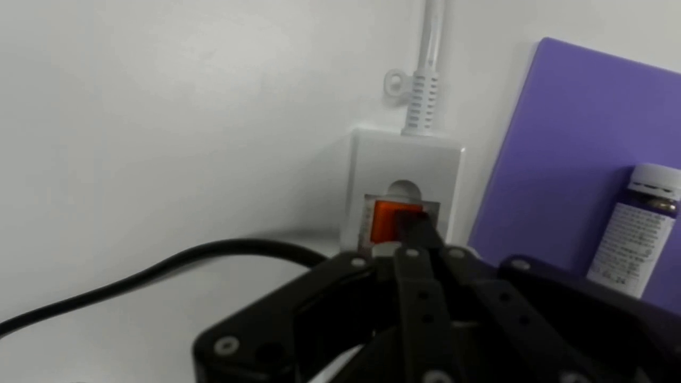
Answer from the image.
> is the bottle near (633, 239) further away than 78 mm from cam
Yep.
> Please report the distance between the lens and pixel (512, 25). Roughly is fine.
~191 mm.
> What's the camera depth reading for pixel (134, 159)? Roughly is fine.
~209 mm.
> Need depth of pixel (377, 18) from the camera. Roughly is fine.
~193 mm.
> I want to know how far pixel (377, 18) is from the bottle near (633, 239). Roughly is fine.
~163 mm.
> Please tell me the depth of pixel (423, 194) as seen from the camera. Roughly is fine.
~169 mm.
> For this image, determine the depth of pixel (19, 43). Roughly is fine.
~199 mm.
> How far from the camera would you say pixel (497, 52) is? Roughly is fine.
~194 mm.
